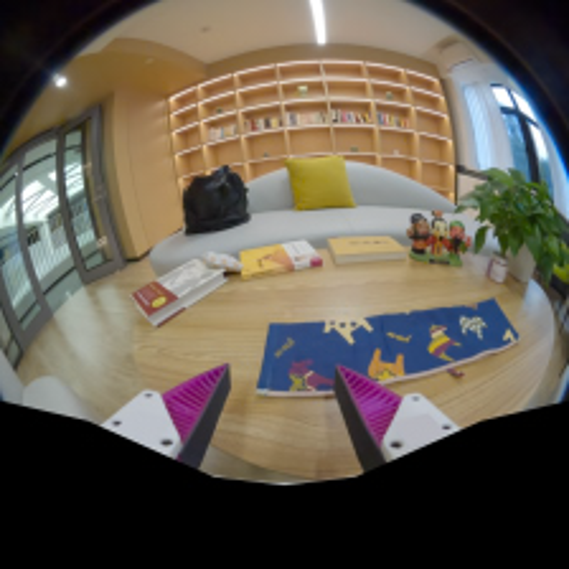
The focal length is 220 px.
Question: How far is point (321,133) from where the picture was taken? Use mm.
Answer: 2351 mm or so.

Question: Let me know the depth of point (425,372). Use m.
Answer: It's about 0.243 m away.

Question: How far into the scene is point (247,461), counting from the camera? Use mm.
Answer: Estimated at 180 mm.

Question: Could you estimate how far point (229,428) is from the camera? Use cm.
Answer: Roughly 21.9 cm.

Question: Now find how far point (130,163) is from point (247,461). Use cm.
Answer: Around 273.8 cm, point to point.

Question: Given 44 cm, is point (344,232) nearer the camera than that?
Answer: no

